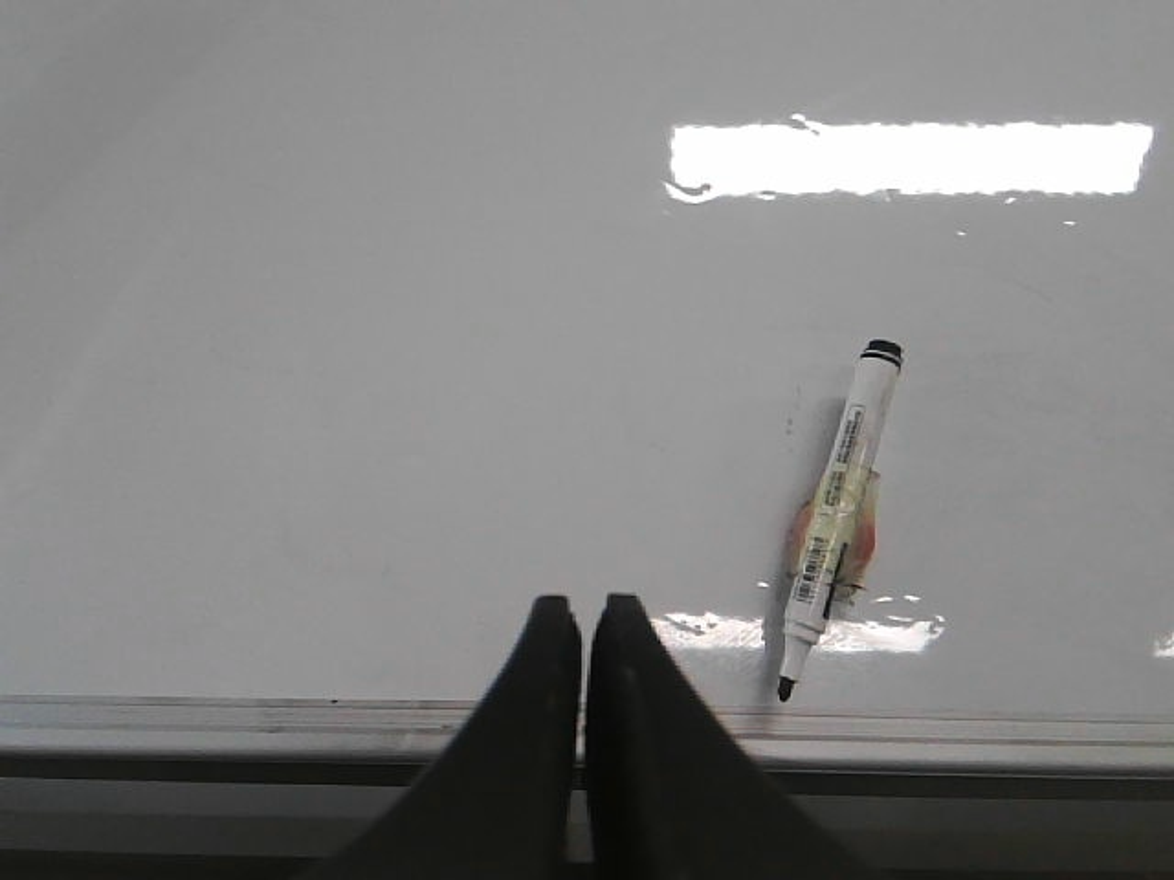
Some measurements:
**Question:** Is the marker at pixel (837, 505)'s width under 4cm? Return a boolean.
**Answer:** true

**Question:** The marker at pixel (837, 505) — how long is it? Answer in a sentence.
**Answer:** Along its longest axis, the marker at pixel (837, 505) measures 13.6cm.

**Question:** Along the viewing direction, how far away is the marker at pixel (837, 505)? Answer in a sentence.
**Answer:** In this image, the depth of the marker at pixel (837, 505) is roughly 33.2cm.

